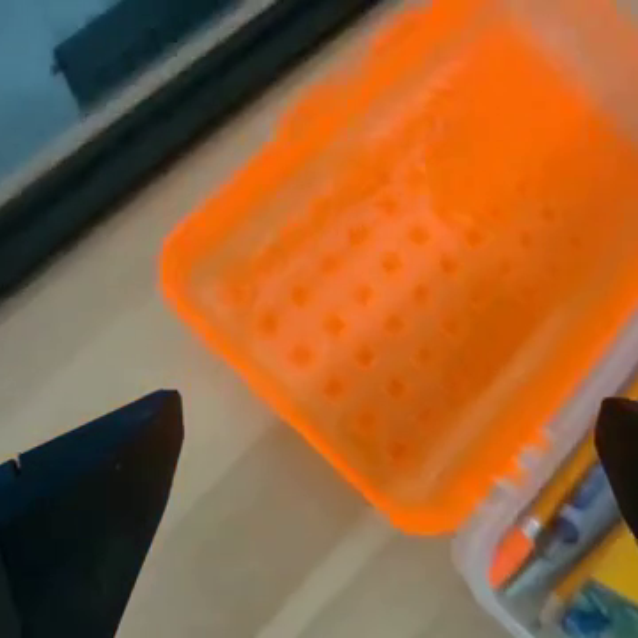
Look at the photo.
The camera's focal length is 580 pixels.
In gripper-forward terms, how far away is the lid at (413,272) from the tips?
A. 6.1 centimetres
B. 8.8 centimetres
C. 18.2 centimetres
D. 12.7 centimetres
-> D
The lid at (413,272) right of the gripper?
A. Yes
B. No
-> A
